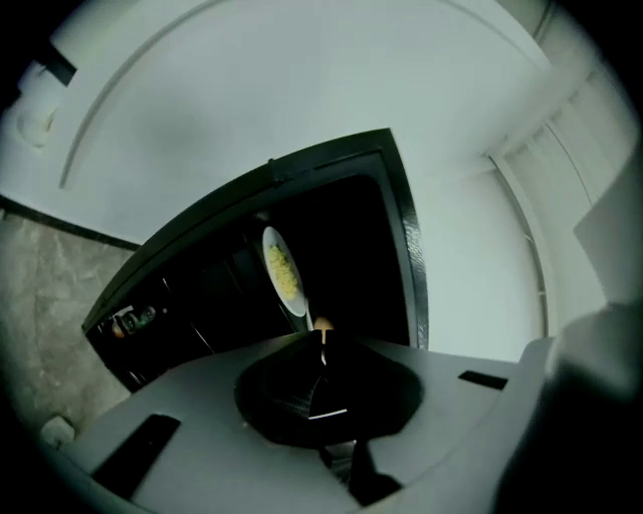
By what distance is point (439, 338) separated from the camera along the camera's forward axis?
742mm

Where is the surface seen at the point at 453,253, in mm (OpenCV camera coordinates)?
(841, -17, 800)

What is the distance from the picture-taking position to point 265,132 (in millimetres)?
382

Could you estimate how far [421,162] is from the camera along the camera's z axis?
781 millimetres

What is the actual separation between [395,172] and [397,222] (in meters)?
0.046

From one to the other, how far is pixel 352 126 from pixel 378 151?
0.527 meters

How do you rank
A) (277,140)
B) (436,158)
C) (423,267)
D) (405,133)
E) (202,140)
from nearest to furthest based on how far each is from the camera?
(423,267) < (202,140) < (277,140) < (405,133) < (436,158)

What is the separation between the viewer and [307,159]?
0.109m

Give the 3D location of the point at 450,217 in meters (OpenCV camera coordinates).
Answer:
(0.860, -0.262, 0.828)

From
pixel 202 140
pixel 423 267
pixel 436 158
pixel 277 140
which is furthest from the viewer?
pixel 436 158

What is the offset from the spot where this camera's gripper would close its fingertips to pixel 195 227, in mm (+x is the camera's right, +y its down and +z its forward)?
(-123, -79, 2)

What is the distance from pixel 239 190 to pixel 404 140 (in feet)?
2.733

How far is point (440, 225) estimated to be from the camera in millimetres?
830

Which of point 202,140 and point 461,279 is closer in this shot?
point 202,140

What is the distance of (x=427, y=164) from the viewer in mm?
812

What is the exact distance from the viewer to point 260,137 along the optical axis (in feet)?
1.285

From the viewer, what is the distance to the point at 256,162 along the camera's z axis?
47.2 centimetres

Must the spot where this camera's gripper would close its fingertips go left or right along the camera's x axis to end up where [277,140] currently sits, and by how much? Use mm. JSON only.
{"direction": "left", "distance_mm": 159}

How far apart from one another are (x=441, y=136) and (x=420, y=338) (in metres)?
1.022

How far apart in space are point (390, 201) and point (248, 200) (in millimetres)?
122

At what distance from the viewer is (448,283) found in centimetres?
78.3

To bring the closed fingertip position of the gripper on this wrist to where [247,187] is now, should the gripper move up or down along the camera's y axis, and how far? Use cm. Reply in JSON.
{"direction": "up", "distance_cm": 10.9}

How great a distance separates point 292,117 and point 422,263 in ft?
1.735

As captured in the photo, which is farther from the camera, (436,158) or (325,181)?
(436,158)

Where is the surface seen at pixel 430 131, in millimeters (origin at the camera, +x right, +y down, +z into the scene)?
(541, -631, 535)

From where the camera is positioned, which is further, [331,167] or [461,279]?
[461,279]

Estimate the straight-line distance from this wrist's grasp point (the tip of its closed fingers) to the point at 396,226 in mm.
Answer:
104
